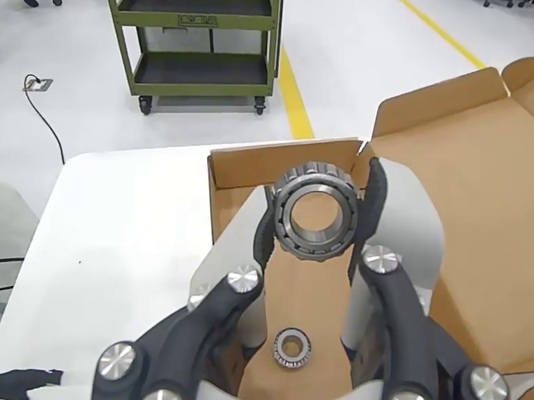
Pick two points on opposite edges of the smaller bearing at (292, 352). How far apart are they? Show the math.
Real span ≈ 3.8 cm
Opposite edges: (292, 327), (292, 369)
Apparent span = 369 - 327 = 42 px
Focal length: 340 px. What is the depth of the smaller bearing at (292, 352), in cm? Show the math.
Depth = focal length · real span / apparent span = 340 · 3.8 / 42 = 30.8 cm
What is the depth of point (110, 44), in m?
1.94
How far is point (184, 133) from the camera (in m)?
1.45
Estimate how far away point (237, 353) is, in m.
0.09
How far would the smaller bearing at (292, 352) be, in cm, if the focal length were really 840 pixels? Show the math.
Depth = focal length · real span / apparent span = 840 · 3.8 / 42 = 76.0 cm
